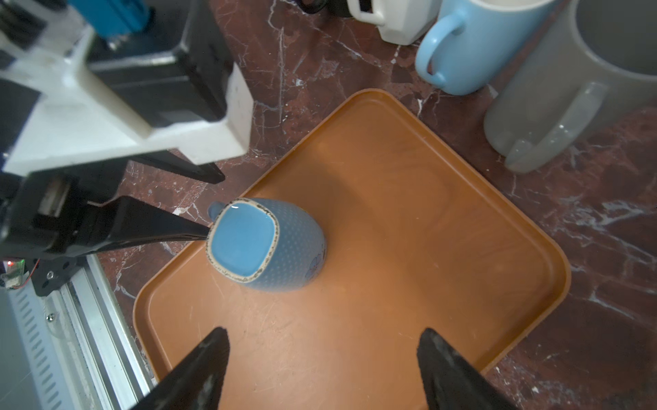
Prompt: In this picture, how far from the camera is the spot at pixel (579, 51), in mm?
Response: 138

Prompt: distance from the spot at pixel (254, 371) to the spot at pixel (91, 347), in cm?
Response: 21.5

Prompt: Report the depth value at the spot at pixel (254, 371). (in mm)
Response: 238

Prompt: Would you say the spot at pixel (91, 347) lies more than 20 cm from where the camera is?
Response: Yes

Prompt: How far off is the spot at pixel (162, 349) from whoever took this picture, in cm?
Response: 26.1

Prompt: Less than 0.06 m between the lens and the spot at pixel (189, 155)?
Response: No

